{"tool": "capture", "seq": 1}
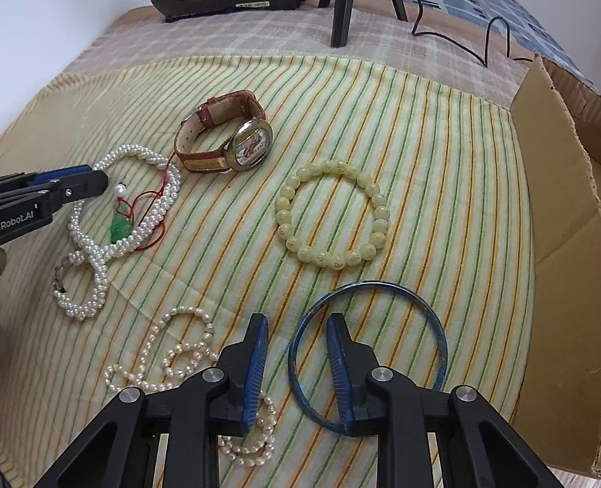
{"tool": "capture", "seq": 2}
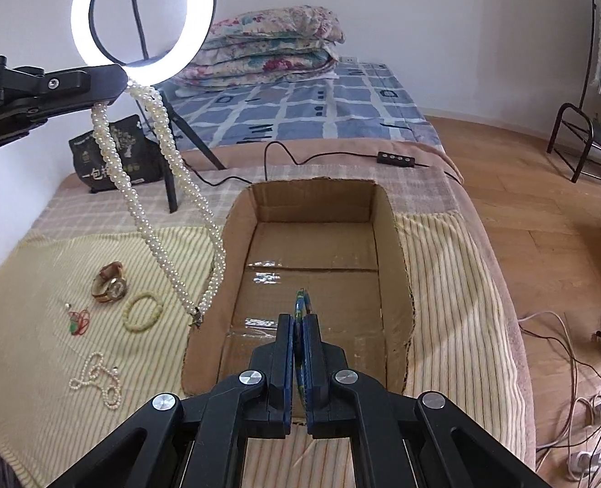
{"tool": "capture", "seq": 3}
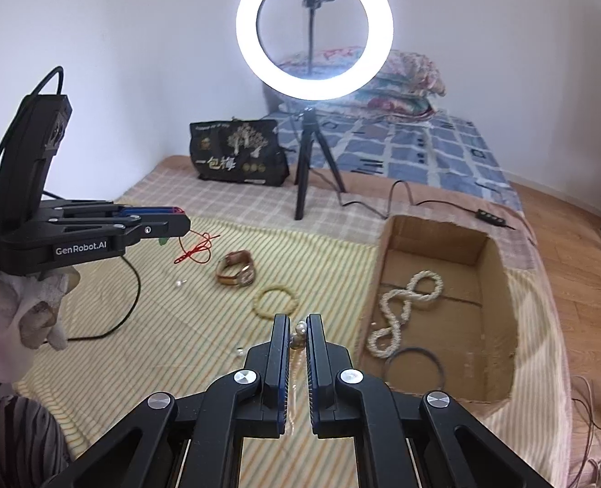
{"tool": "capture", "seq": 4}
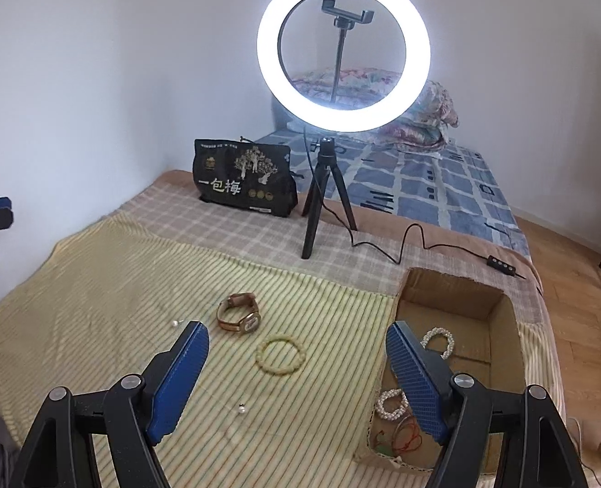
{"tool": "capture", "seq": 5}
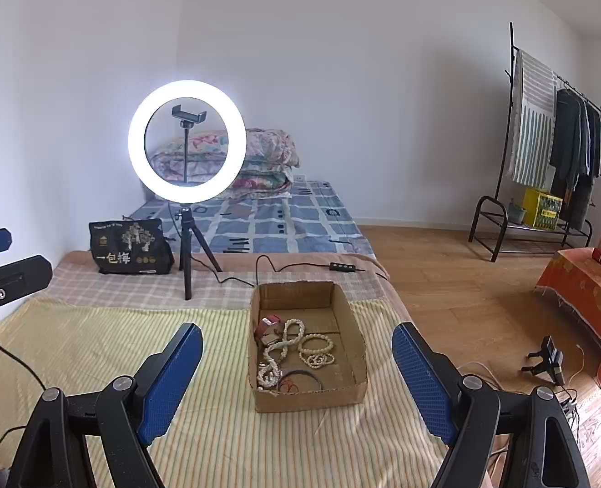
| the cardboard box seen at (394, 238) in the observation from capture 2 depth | 26cm |
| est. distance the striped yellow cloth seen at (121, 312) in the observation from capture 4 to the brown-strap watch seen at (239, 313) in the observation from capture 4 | 19cm |
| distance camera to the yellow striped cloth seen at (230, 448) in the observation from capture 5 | 29cm |
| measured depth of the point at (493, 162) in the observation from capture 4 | 130cm |
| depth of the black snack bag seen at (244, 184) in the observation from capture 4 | 57cm |
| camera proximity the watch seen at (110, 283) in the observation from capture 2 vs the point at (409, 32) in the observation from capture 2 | the watch seen at (110, 283) in the observation from capture 2 |
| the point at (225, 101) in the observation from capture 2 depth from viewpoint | 87cm |
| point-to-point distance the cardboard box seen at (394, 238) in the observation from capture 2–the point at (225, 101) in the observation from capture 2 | 86cm |
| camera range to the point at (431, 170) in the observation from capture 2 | 43cm |
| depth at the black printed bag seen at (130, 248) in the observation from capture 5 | 63cm |
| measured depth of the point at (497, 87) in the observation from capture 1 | 19cm |
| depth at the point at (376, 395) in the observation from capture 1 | 7cm |
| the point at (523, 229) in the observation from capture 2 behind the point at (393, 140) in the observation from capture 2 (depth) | 20cm |
